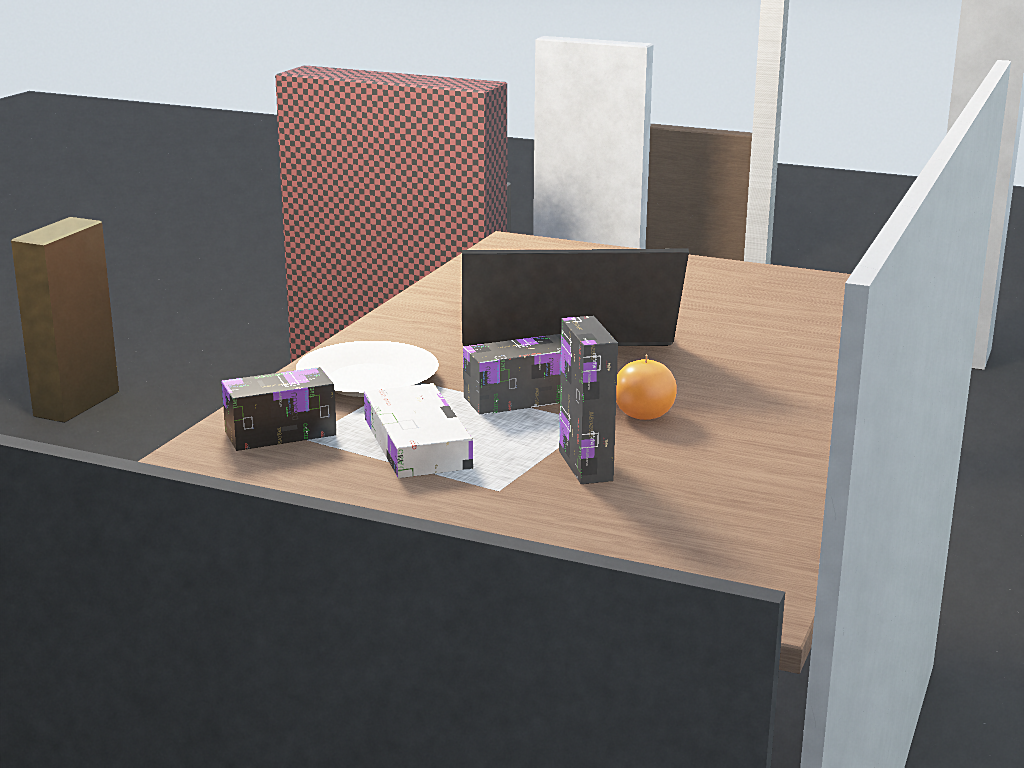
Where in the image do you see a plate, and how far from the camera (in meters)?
[371, 365], 2.040 meters

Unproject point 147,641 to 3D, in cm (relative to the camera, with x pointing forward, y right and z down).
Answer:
(146.1, -35.9, 25.4)

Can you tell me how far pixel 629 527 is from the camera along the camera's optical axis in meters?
1.606

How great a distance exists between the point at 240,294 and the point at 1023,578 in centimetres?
254.7

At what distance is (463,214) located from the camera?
11.884ft

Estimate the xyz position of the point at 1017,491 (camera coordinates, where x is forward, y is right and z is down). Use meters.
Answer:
(3.308, 1.127, 0.240)

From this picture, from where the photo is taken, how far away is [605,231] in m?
4.199

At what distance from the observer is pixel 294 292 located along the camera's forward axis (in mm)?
3896

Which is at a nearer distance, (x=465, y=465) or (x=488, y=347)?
(x=465, y=465)

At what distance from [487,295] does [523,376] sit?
18.6 centimetres

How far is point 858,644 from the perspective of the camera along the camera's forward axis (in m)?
1.536

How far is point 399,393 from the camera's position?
6.078 feet

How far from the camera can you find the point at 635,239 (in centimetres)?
417.2

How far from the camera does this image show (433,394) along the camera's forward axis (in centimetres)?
185.0

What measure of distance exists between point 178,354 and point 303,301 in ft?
1.428

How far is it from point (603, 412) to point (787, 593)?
31.7cm

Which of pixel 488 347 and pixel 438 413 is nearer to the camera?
pixel 438 413

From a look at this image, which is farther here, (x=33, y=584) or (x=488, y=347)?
(x=488, y=347)
